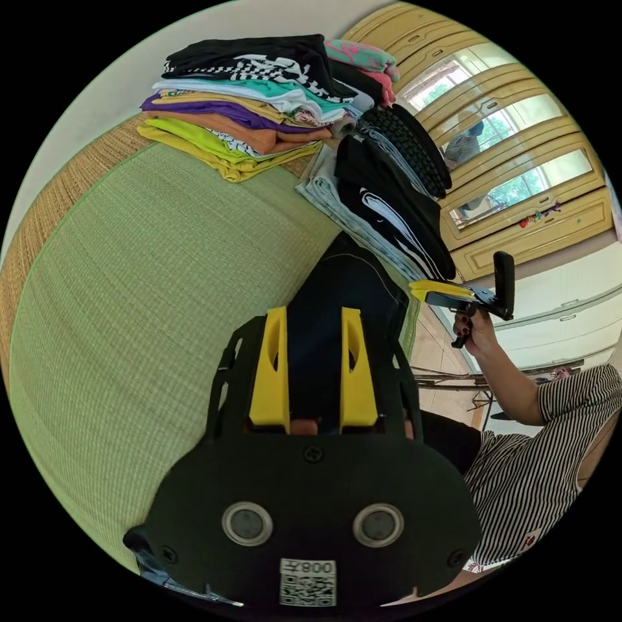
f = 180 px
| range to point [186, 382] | 24.5cm |
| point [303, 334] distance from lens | 34.0cm |
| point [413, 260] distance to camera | 49.3cm |
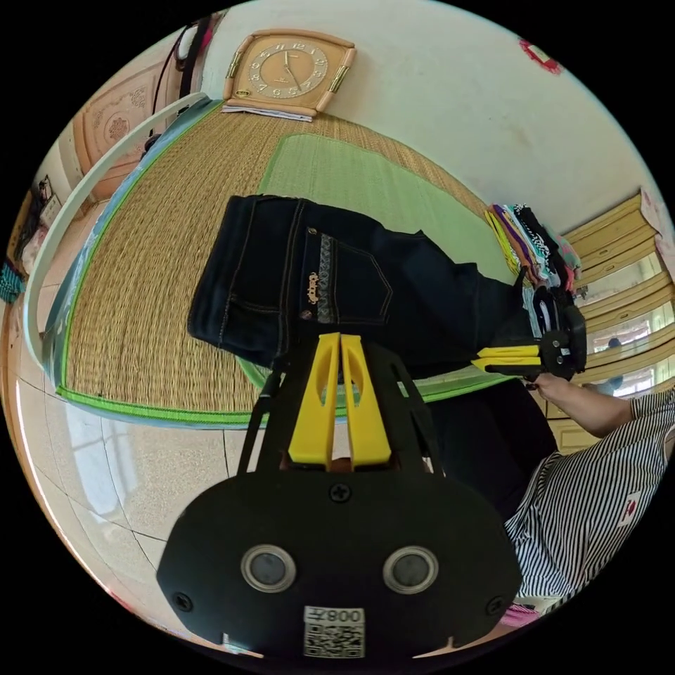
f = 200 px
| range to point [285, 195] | 39.5cm |
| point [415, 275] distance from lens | 46.8cm |
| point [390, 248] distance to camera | 43.9cm |
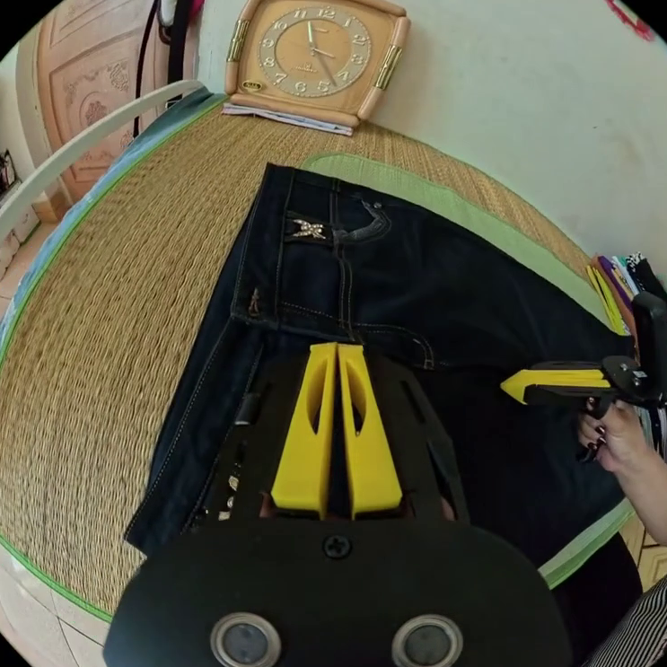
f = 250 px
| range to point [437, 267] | 41.2cm |
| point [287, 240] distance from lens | 33.3cm |
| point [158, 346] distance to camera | 25.9cm |
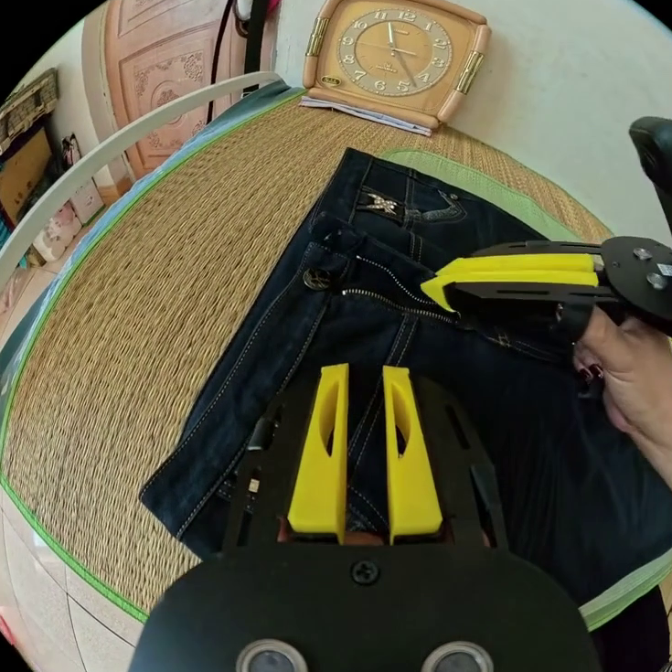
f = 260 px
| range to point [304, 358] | 24.1cm |
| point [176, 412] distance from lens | 22.2cm |
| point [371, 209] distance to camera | 34.5cm |
